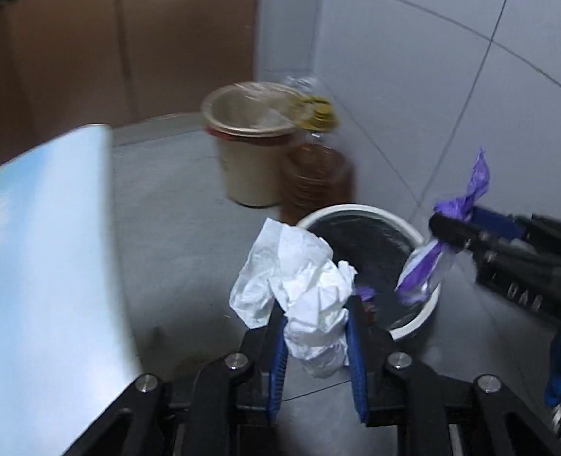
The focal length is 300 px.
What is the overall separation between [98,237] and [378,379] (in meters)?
0.228

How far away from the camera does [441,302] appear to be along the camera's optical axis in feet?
1.469

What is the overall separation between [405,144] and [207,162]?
694 millimetres

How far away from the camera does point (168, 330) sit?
2.019 ft

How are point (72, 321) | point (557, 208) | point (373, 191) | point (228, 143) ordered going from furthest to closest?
1. point (228, 143)
2. point (373, 191)
3. point (557, 208)
4. point (72, 321)

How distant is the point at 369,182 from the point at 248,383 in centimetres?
61.1

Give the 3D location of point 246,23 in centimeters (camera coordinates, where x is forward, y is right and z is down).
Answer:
(81.3, -13.5, -66.8)

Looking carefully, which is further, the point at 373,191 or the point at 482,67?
the point at 373,191

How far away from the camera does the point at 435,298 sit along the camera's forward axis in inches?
15.36

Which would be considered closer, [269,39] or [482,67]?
[482,67]

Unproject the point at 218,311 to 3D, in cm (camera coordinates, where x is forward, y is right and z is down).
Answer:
(65.4, -14.5, 18.9)

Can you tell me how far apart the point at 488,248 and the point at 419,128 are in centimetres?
36.4

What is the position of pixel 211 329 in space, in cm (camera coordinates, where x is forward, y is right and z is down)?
(62.5, -15.6, 22.2)

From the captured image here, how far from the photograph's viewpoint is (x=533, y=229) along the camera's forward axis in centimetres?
15.1

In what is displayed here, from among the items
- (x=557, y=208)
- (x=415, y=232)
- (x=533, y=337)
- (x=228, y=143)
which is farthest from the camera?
(x=228, y=143)

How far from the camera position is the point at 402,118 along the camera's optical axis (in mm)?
462

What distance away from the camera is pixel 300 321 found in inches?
4.07

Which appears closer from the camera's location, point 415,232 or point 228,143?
point 415,232

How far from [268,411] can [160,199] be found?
89.2 cm

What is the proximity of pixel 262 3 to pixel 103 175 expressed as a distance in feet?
2.594

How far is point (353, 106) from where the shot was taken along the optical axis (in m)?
0.631

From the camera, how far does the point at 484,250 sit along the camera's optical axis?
5.00 inches

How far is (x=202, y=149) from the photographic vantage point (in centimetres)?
102.8
